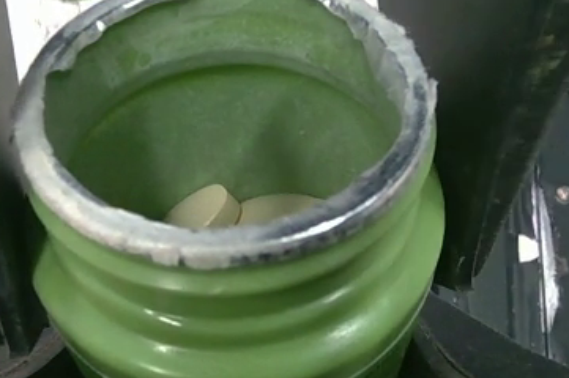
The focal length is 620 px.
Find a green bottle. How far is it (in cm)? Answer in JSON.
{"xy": [238, 350], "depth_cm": 5.7}
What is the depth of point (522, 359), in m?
0.080
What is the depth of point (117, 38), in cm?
7.3
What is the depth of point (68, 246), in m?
0.055
